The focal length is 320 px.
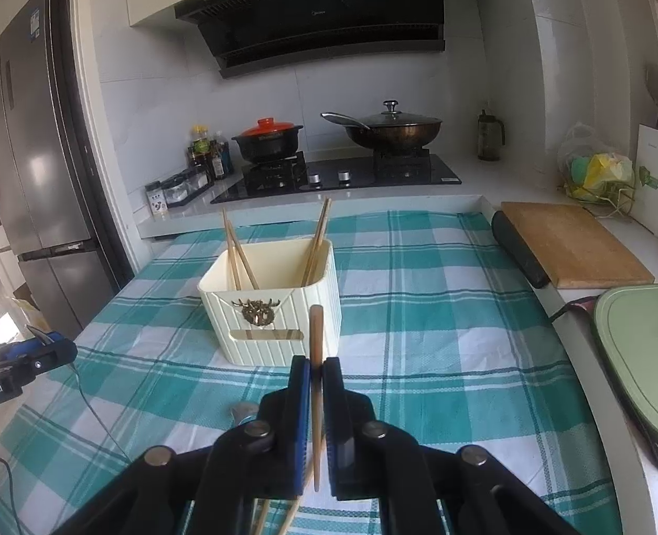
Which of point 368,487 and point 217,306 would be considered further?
point 217,306

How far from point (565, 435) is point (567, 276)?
0.712 ft

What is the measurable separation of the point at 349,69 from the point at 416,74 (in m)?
0.27

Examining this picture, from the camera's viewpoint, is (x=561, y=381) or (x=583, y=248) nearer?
(x=561, y=381)

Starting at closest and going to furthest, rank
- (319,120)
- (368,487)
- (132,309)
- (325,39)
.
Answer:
(368,487) < (132,309) < (325,39) < (319,120)

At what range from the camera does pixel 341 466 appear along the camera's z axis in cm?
6.7

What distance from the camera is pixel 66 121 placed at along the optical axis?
0.67m

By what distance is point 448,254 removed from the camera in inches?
23.78

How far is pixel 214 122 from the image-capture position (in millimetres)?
1272

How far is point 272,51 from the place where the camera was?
1017 mm

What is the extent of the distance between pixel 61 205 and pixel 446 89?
1.53m

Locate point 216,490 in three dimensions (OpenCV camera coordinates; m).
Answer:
(-0.021, 0.043, 0.049)

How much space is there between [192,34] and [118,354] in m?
1.37

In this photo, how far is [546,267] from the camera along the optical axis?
1.314 feet

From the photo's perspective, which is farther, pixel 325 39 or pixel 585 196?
pixel 325 39

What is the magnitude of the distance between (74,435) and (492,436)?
0.54 metres

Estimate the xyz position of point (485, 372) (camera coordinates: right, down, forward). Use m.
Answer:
(0.194, 0.127, 0.347)

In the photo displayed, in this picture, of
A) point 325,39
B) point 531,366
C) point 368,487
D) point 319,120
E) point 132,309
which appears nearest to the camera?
point 368,487

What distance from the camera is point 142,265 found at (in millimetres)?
937

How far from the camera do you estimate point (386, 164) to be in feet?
3.13

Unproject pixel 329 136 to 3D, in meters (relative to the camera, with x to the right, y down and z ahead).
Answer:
(0.004, -0.542, 1.260)

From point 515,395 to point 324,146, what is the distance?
3.919ft

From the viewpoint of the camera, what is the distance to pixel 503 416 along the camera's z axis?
0.949 feet
